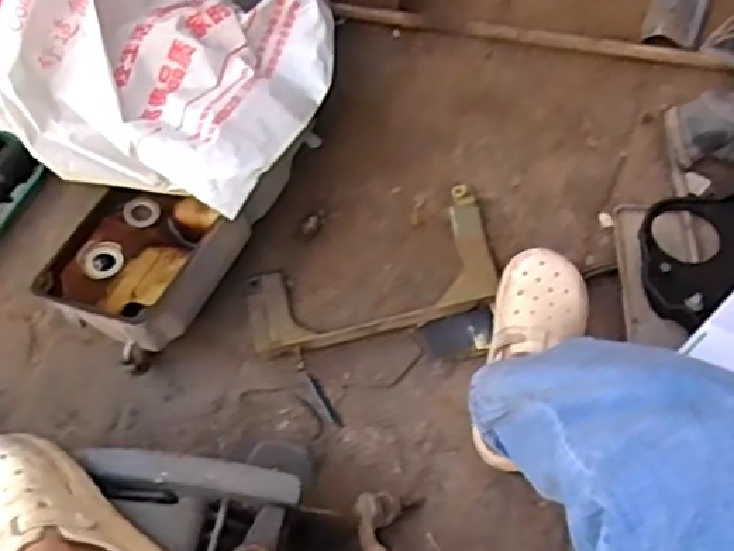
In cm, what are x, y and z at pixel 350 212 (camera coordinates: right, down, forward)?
(-2.2, -8.5, 109.7)

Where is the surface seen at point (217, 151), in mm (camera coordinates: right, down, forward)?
(-157, -131, 868)

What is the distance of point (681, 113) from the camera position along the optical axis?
1054mm

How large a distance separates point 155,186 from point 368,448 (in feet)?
1.310

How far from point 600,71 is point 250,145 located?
601 millimetres

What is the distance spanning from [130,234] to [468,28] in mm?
598

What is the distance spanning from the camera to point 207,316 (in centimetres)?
100.7

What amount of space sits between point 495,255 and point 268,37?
0.396 metres

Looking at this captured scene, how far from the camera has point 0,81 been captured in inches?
35.25

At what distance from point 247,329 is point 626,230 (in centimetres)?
49.5

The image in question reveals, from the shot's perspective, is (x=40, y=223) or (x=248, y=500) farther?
(x=40, y=223)

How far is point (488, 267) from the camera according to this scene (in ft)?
3.421

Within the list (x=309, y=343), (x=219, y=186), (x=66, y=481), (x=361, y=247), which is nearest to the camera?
(x=66, y=481)

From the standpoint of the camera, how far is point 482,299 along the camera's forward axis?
98.1cm

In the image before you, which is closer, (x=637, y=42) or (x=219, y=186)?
(x=219, y=186)

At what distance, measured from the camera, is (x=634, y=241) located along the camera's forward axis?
1.012m

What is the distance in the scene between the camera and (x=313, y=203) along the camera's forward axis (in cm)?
109.5

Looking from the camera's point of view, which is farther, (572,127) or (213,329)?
(572,127)

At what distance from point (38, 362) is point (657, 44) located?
0.950 metres

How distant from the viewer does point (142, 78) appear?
3.120 ft

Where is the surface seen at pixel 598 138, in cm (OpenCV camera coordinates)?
(32.6, -19.3, 114.8)

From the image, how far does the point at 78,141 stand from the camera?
0.943 metres

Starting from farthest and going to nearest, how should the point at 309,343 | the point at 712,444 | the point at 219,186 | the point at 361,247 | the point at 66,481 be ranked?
the point at 361,247
the point at 309,343
the point at 219,186
the point at 66,481
the point at 712,444
